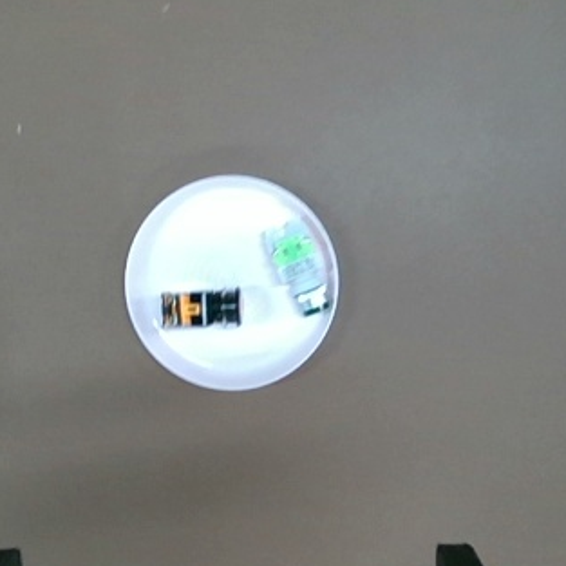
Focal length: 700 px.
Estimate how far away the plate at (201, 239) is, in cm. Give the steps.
True size ≈ 18.5 cm
Edge pixels: (231, 176), (231, 389)
Size in the image = 389 - 176 = 213 px
Depth = focal length * true size / size in the image = 700 * 18.5 / 213 = 60.8 cm
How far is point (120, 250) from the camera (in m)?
0.62
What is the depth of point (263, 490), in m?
0.63
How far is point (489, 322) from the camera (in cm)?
61.3
